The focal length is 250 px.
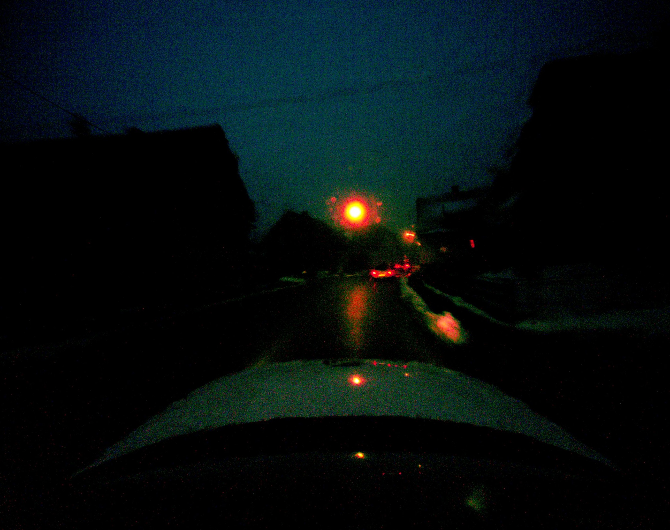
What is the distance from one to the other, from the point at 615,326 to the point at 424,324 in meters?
3.46

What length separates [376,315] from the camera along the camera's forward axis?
7.56 meters

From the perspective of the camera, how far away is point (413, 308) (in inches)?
312

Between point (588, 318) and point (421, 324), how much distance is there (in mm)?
3149

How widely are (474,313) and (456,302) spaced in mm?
1714

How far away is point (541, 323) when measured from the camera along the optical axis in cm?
502

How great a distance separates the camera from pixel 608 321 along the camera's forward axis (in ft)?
15.9

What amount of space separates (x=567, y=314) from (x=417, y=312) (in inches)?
128

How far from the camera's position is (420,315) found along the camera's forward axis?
22.2 ft

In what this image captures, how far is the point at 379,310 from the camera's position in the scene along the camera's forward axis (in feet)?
27.2

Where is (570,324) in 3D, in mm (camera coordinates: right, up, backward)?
(4453, -1153, -4842)

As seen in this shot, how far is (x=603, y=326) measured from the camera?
4.78 meters

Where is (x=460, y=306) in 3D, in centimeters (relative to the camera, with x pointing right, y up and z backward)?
(383, -135, -796)

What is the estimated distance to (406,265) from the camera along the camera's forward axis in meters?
32.7

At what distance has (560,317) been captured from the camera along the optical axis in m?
4.96

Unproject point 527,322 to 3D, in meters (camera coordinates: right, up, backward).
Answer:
(3.85, -1.18, -5.14)
